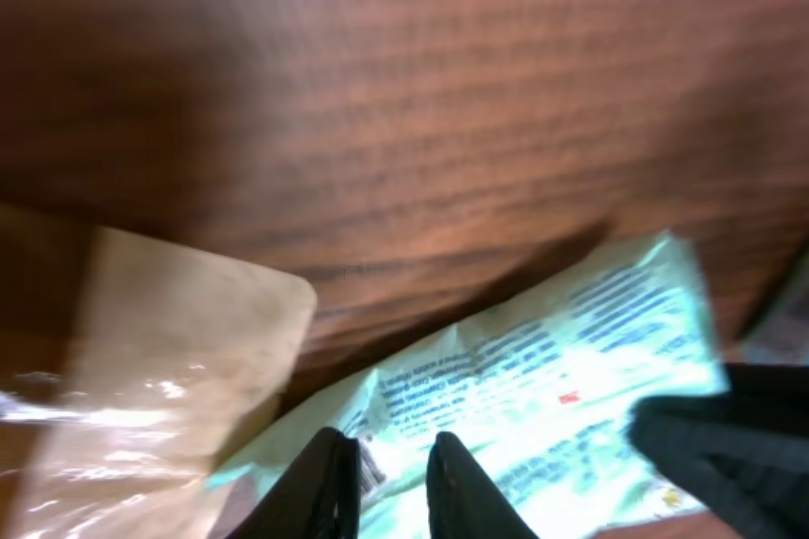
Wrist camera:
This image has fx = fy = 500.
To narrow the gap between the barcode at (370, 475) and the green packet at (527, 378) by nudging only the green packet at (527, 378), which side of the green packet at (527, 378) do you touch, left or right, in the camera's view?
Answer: Right.
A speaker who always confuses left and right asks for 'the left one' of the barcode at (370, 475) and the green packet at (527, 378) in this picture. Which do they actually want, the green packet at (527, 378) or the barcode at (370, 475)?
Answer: The green packet.
